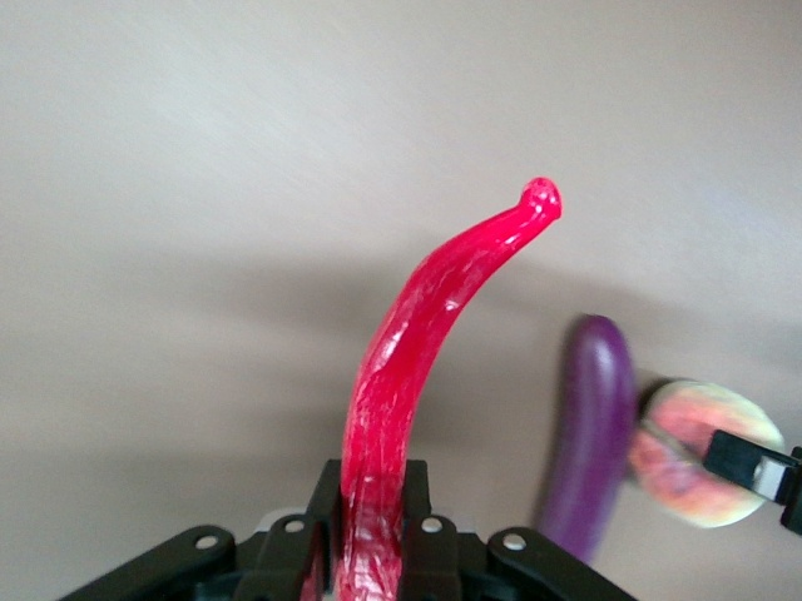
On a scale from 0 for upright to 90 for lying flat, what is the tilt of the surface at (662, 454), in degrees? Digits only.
28
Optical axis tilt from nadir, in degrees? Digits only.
15
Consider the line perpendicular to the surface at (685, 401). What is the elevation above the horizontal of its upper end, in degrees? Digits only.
20
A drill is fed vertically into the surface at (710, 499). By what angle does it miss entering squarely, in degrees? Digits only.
32
